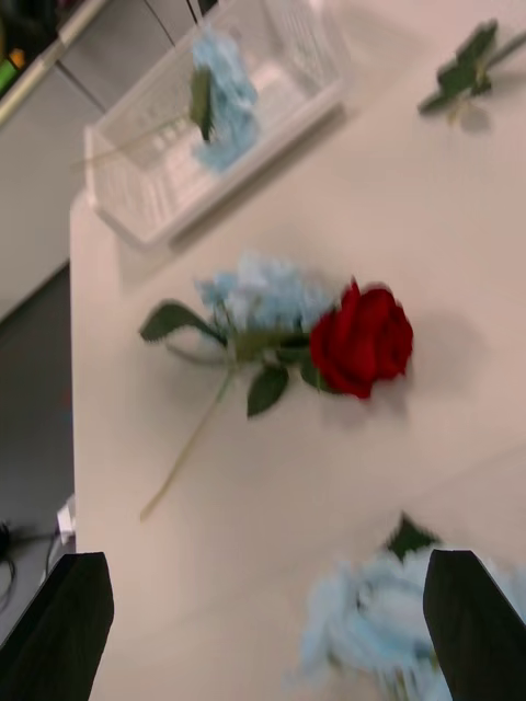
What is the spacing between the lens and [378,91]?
0.522m

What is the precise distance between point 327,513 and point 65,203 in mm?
2521

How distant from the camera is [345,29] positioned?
62.8 centimetres

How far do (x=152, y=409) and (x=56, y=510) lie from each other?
1546 mm

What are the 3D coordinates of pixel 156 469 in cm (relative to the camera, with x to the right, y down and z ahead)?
(-10.6, 12.3, 45.0)

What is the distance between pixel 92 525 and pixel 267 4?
73.6 centimetres

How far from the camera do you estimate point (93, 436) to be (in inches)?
21.08

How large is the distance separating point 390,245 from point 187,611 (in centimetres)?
37.3

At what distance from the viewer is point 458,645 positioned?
0.090 m

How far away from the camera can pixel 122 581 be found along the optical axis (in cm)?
41.1

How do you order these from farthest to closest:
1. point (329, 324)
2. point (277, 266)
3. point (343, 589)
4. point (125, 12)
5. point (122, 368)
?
point (125, 12)
point (122, 368)
point (277, 266)
point (329, 324)
point (343, 589)

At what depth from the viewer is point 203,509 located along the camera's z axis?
1.296 ft

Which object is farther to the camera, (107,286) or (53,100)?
(53,100)

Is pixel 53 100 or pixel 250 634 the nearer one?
pixel 250 634

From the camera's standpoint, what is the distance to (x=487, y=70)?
1.415ft

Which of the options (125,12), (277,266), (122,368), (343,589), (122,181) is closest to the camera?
(343,589)

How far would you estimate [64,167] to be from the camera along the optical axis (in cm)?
223.3

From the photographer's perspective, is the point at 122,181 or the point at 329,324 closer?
the point at 329,324

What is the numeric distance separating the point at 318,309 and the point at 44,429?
6.782 feet

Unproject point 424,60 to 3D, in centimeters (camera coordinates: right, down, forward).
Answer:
(19.6, -34.1, 49.8)

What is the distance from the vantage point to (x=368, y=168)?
0.473 metres

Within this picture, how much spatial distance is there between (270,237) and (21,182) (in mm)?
2241

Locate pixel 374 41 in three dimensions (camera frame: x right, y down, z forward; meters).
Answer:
(0.158, -0.420, 0.575)
